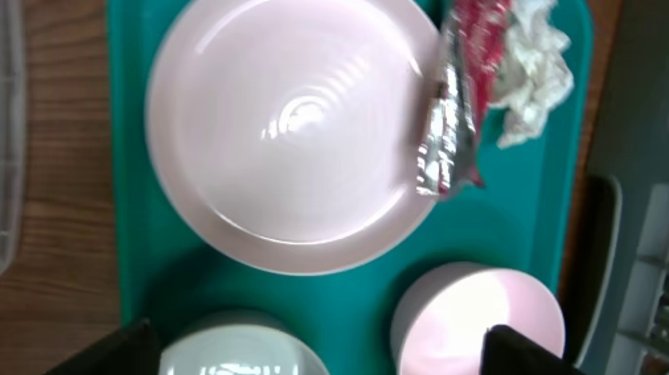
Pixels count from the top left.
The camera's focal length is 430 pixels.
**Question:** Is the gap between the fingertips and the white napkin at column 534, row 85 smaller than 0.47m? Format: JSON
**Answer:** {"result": true}

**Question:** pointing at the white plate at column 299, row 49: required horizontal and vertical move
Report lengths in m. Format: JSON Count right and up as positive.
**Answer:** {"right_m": -0.014, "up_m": 0.035}

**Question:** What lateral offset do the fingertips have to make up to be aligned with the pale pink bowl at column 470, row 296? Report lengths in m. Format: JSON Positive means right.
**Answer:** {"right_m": 0.110}

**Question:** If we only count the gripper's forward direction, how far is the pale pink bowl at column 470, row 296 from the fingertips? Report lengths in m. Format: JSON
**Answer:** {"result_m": 0.180}

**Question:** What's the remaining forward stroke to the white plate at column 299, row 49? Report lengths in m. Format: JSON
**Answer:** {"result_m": 0.197}

